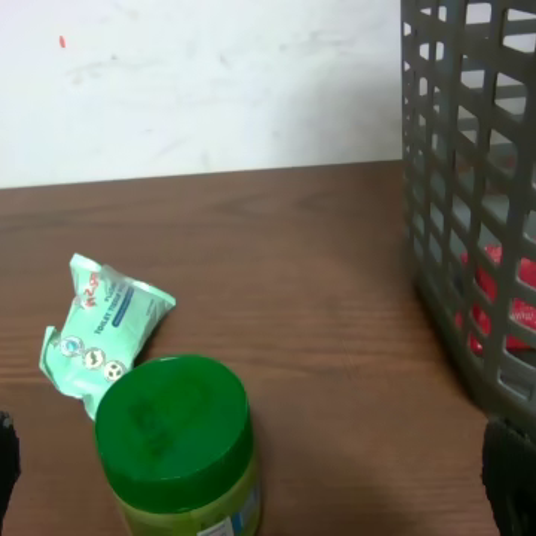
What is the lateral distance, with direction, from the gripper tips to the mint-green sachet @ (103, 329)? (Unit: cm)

Left 9.3 centimeters

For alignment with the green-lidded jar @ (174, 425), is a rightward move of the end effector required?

No

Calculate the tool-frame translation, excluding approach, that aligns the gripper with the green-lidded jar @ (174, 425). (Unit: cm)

Left 2.9 centimeters and down 7.4 centimeters

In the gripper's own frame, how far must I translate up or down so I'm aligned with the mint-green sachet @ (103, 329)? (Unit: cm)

Down 10.2 centimeters

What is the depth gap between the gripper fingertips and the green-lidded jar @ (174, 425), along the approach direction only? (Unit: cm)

Approx. 8.1 centimeters

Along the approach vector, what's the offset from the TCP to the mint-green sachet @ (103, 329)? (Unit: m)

Approx. 0.194 meters

